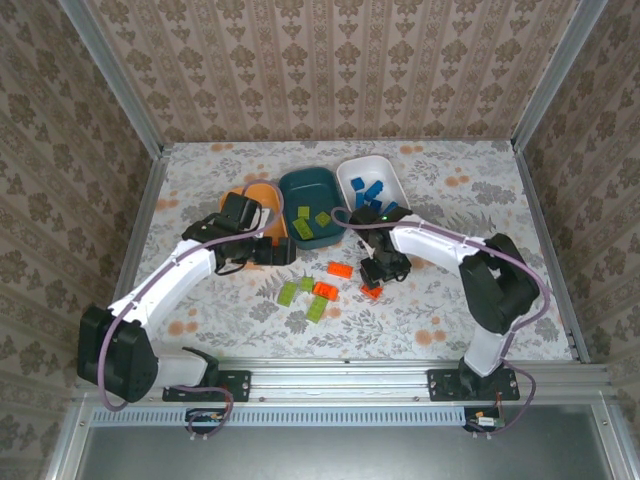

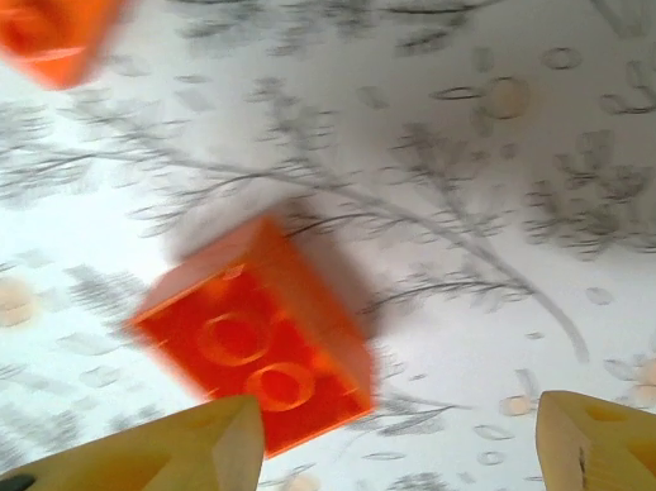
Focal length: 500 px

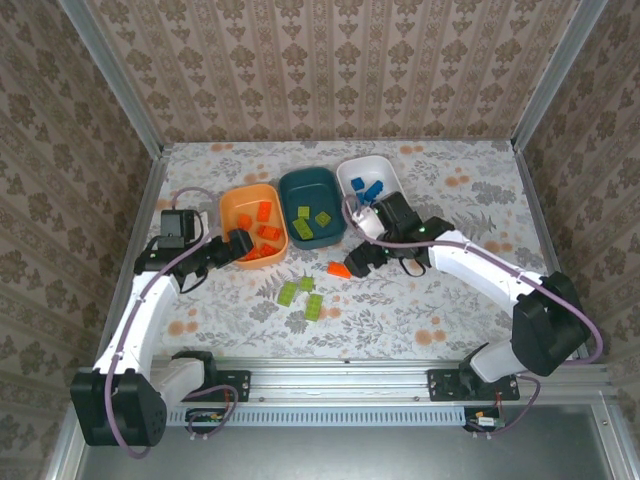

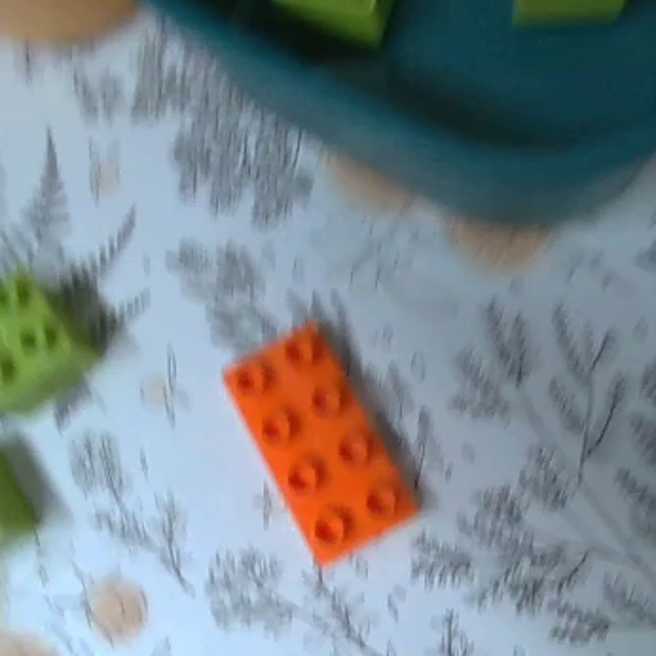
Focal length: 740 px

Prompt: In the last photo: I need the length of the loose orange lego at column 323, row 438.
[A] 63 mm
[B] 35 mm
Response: [A]

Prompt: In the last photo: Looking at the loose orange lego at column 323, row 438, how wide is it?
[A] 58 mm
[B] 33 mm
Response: [B]

